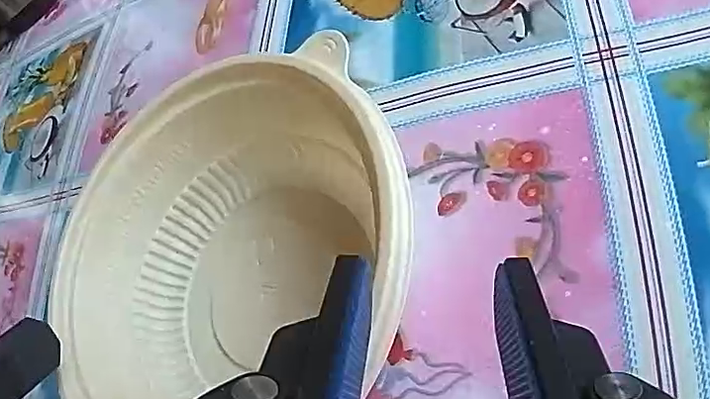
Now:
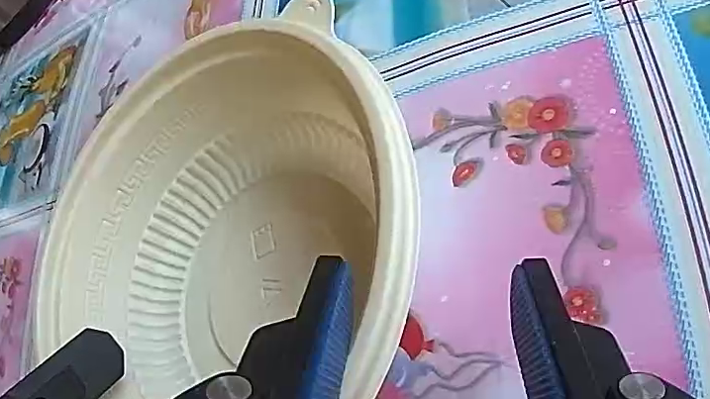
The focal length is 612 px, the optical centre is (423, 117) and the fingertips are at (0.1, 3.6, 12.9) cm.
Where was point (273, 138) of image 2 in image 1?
[280, 157]
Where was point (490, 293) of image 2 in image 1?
[466, 310]
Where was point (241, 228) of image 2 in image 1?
[244, 236]
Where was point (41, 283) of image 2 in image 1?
[57, 275]
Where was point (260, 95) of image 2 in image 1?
[270, 118]
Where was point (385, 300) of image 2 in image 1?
[381, 310]
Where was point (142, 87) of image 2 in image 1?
[161, 103]
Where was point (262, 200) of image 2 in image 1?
[266, 212]
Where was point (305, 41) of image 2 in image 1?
[318, 79]
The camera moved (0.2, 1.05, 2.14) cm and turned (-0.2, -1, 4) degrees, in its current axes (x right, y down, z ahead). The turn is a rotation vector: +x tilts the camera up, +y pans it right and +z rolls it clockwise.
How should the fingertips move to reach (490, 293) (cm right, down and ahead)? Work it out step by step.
In image 1: (466, 310)
Lens distortion: too large to triangulate
Depth by eye: about 15.8 cm
Right of the camera: about 1.8 cm
Down from the camera: about 4.7 cm
From the fingertips = (right, down, depth) - fingertips = (1.8, 4.7, 15.8) - (0.1, 3.6, 12.9) = (1.7, 1.1, 2.9) cm
Between the fingers? no
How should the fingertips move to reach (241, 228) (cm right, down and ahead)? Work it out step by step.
In image 1: (244, 236)
Lens distortion: small
Without the rotation = (244, 236) rotated by (0.2, 1, -4) degrees = (264, 245)
Shift in x = 264 - 241 = 23 px
Pixels from centre = 264 - 423 = -159 px
Depth = (focal length * move right - pixels from centre * move ahead) / shift = (612 * 0.2 - (-159) * 2.14) / 23 = (122.4 - (-340.26)) / 23 = 462.66 / 23 = 20.1 cm
Right of the camera: about -6.3 cm
Down from the camera: about 3.8 cm
From the fingertips = (right, down, depth) - fingertips = (-6.3, 3.8, 20.1) - (0.1, 3.6, 12.9) = (-6.4, 0.2, 7.2) cm
Between the fingers? no
